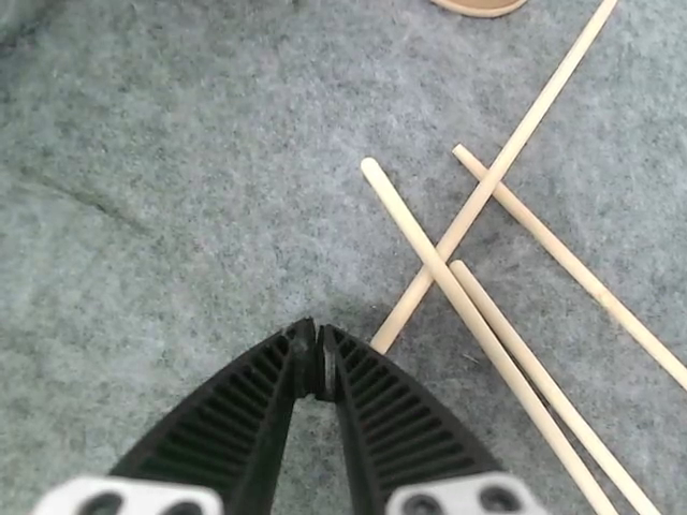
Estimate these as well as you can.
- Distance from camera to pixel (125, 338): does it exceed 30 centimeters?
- No
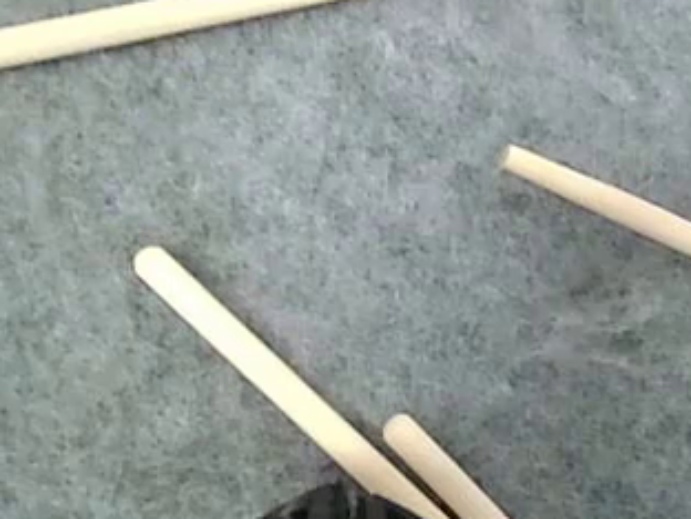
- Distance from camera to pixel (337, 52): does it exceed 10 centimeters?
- Yes
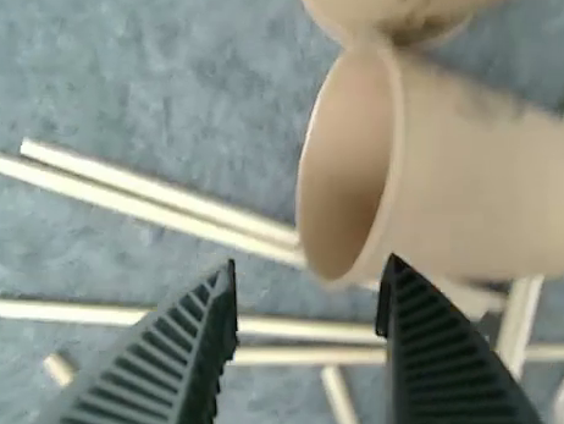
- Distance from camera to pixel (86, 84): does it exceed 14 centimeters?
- Yes
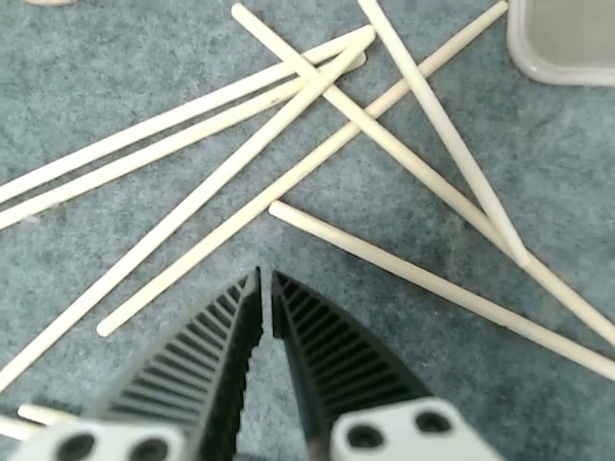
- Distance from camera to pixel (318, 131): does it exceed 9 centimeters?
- Yes
